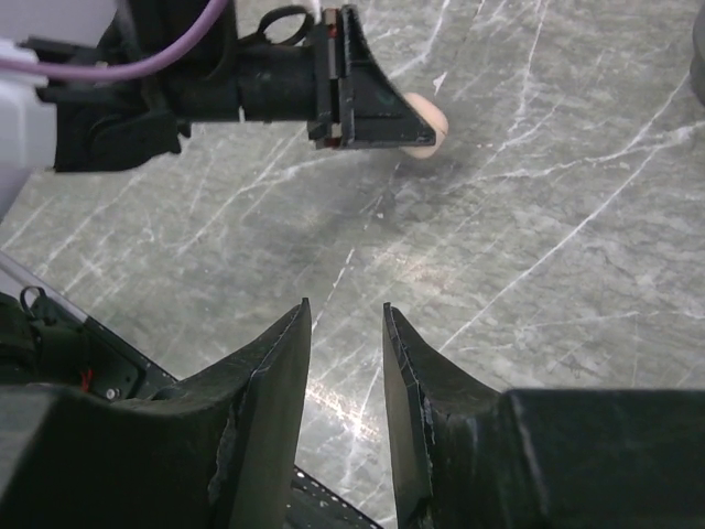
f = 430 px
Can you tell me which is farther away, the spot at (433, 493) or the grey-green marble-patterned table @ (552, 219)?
grey-green marble-patterned table @ (552, 219)
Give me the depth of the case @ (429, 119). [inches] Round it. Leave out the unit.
15
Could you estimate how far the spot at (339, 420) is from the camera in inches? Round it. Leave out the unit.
16
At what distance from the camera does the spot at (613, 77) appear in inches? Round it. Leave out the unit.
16
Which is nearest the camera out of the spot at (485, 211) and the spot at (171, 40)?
spot at (171, 40)
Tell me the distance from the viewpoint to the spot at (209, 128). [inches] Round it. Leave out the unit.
21
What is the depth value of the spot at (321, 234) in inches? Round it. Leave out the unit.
18
